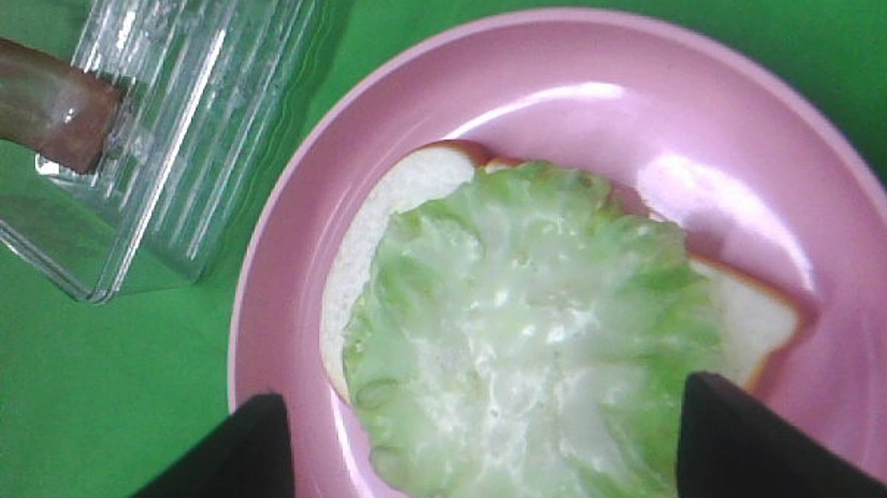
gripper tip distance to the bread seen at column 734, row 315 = 0.103 m
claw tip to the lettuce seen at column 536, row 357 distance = 0.095 m
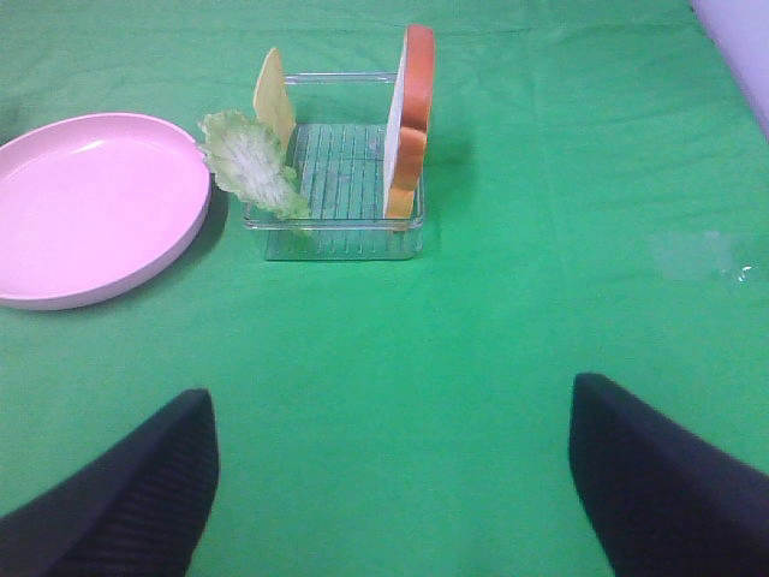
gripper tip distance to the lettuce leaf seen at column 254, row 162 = 0.363 m
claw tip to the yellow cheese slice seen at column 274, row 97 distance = 0.442 m
